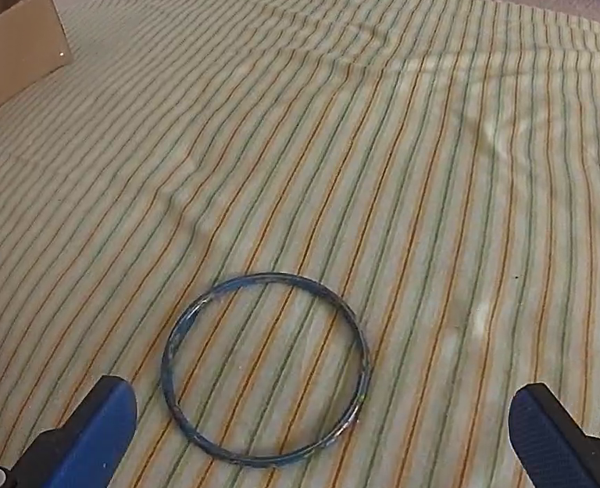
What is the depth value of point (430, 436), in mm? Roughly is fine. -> 136
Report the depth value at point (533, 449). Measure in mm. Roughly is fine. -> 90
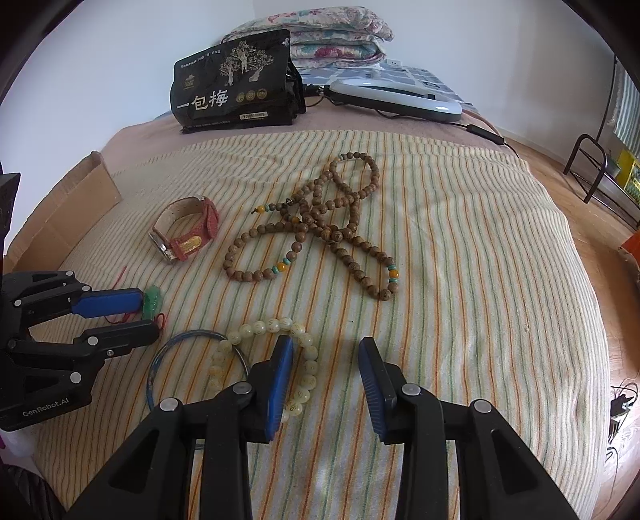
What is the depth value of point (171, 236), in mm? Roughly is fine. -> 178
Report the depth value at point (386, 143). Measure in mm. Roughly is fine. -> 240
